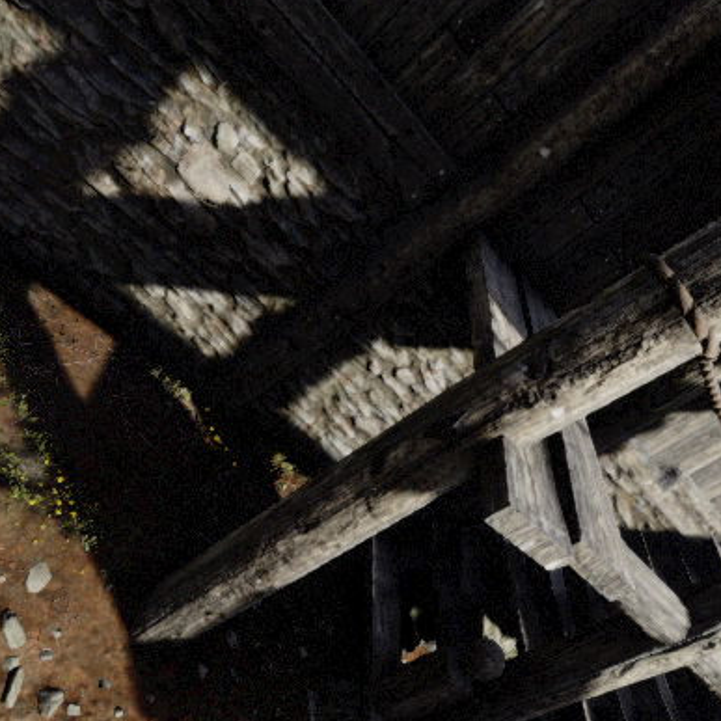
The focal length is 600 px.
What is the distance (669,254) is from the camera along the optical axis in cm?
253

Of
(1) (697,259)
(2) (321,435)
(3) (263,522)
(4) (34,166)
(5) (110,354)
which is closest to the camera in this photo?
(1) (697,259)

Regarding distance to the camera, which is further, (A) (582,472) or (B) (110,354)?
(B) (110,354)

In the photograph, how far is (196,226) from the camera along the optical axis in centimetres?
445

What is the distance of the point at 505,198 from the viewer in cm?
433

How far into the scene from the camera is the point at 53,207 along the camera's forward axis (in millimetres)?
4453

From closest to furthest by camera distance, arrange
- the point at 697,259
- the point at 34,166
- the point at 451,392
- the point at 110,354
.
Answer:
the point at 697,259 < the point at 451,392 < the point at 34,166 < the point at 110,354

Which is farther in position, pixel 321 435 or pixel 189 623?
pixel 321 435

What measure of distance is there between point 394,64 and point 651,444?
402 centimetres

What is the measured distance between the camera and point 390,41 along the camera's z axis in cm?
395

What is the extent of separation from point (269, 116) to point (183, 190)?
0.78 m

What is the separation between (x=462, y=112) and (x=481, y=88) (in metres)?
0.17

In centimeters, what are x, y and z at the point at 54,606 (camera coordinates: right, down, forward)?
(-182, 147, 335)

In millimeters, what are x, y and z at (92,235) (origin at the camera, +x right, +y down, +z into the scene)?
(-1994, -892, 4555)

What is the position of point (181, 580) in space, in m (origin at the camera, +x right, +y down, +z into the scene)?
(-1.08, 1.34, 3.45)

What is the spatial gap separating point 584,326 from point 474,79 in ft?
7.35

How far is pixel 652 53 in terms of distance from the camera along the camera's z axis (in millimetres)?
3868

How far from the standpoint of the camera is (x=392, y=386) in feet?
17.3

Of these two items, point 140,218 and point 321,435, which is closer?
point 140,218

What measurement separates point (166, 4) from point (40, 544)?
3.30 meters

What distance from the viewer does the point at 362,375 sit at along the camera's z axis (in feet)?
17.1

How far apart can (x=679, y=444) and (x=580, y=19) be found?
3.75 metres

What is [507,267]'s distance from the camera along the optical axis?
4.47m
